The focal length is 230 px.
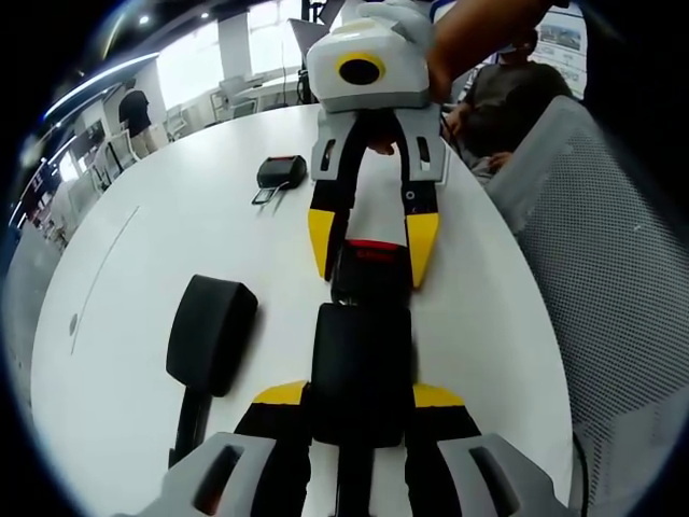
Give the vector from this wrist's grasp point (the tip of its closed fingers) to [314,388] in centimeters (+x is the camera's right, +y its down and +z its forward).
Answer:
(-2.1, -0.7, -2.4)

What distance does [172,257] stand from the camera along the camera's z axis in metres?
0.181

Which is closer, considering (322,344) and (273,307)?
(322,344)

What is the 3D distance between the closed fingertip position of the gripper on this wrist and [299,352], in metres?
0.041

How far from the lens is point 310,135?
0.334 meters

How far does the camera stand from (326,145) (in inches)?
5.77

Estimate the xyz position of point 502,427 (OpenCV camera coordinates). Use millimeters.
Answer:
(95, 97, 96)

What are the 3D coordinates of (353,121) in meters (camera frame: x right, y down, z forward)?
(0.000, -0.111, 0.139)

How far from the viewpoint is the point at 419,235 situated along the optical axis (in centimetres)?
13.5

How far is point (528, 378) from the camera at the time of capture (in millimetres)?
112

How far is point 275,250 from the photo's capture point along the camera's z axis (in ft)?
0.592

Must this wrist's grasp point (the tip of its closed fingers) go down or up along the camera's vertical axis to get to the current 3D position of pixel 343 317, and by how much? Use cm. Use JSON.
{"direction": "up", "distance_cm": 3.6}

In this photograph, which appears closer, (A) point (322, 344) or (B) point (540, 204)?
(A) point (322, 344)

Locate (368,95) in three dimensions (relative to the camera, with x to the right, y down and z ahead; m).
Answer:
(0.010, -0.118, 0.116)

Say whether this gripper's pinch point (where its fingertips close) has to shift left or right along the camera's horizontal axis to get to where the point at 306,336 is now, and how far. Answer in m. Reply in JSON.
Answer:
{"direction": "left", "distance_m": 0.033}

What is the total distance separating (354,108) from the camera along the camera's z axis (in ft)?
0.436

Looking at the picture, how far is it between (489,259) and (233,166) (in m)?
0.356

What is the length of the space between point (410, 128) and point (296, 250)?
0.420 feet

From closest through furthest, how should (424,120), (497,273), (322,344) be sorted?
(322,344)
(424,120)
(497,273)

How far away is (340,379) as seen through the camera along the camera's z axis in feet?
0.302

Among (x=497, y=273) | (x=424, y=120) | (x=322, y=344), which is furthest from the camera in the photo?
(x=497, y=273)

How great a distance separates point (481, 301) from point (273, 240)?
0.577ft

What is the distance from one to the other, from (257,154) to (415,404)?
37.1 centimetres

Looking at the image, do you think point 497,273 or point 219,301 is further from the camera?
point 497,273

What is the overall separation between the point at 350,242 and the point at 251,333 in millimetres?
91

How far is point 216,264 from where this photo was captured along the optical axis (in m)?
0.174

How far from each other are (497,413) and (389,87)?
0.219 meters
